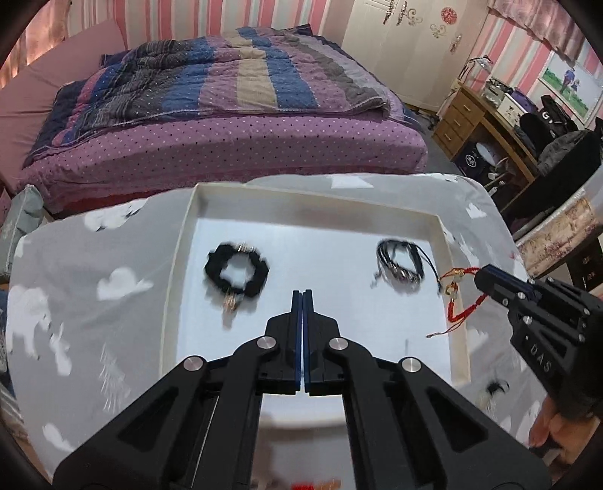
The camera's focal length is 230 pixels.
**Question:** How wide does the hand have to open to take the black scrunchie located at (x=218, y=259)? Round it. Say it as you would aloud.
**Answer:** Six centimetres

**Question:** Give me the depth of the bedspread located at (x=252, y=70). Round it. Say it as you would aloud.
**Answer:** Ninety-four centimetres

**Question:** Tell me the distance between the camera and the tray located at (x=317, y=242). Round it. Say it as you would aloud.
**Answer:** Twenty-seven centimetres

